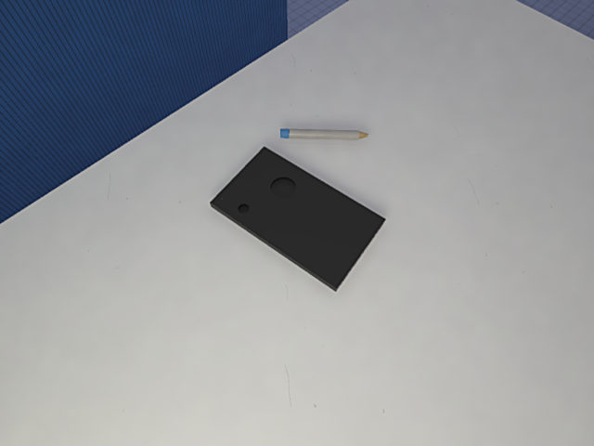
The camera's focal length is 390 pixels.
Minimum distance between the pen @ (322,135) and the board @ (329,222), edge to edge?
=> 23 mm
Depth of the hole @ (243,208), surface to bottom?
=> 5 mm
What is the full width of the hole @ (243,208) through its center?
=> 11 mm
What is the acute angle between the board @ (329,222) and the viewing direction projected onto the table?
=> 55 deg
